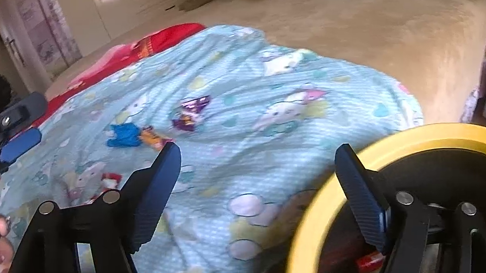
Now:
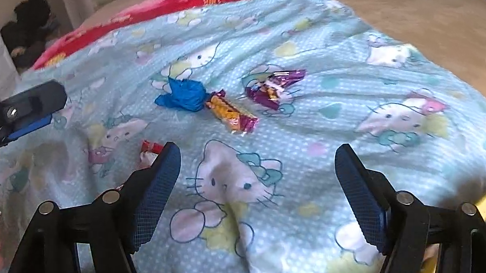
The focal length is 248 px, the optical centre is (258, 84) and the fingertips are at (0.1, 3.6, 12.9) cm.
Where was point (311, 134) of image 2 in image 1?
[213, 141]
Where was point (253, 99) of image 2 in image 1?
[177, 127]
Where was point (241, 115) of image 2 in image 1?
[162, 139]
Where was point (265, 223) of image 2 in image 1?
[179, 205]
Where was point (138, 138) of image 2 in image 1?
[100, 174]
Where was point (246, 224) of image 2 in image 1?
[167, 207]
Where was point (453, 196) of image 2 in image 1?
[332, 162]
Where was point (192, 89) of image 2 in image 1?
[129, 129]
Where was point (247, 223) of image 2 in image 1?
[167, 207]
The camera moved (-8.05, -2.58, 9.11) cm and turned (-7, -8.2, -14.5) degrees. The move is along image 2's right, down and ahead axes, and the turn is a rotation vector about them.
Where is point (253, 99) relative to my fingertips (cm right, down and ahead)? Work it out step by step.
Same point in image 1: (177, 127)
Lens distortion: too large to triangulate
Estimated depth ≈ 33.1 cm
Right of the camera = (x - centre x) * depth / focal length = (253 - 258) * 33.1 / 248 = -0.7 cm
Down from the camera = (y - centre y) * depth / focal length = (99 - 84) * 33.1 / 248 = 2.0 cm
From the fingertips = (right, down, depth) - fingertips = (-0.7, 2.0, 33.1) - (0.1, 3.6, 12.9) = (-0.8, -1.6, 20.2) cm
Between the fingers? no
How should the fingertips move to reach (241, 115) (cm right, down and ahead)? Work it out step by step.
Same point in image 1: (162, 139)
Lens distortion: too large to triangulate
Estimated depth ≈ 25.5 cm
Right of the camera = (x - centre x) * depth / focal length = (241 - 258) * 25.5 / 248 = -1.7 cm
Down from the camera = (y - centre y) * depth / focal length = (115 - 84) * 25.5 / 248 = 3.2 cm
From the fingertips = (right, down, depth) - fingertips = (-1.7, 3.2, 25.5) - (0.1, 3.6, 12.9) = (-1.8, -0.4, 12.6) cm
Between the fingers? no
